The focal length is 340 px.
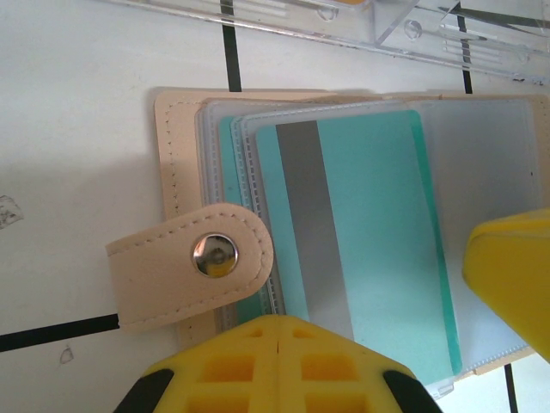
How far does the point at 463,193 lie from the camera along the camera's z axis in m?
0.123

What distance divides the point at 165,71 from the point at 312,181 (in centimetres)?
5.3

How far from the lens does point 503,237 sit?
8.5 centimetres

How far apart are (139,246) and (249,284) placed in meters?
0.029

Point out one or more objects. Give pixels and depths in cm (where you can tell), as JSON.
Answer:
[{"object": "card holder", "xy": [180, 129], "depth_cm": 9.8}, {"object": "teal credit card", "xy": [369, 241], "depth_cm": 10.4}, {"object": "snap strap", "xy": [184, 271]}]

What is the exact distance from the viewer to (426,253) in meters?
0.110

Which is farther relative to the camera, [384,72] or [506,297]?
[384,72]

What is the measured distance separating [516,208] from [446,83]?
0.187 ft

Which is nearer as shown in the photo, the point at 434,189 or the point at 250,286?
the point at 250,286

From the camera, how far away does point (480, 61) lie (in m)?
0.141

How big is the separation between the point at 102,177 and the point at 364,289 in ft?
0.266

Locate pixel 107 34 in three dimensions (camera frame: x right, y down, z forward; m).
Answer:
(-0.046, -0.048, 0.093)

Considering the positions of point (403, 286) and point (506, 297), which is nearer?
point (506, 297)

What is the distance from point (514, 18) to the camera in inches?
5.95

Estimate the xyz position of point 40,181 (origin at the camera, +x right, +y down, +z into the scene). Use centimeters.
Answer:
(-5.9, -0.7, 8.5)

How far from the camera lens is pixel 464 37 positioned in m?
0.139

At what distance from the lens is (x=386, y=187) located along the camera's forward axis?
10.8 cm

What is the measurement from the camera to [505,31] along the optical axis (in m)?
0.148
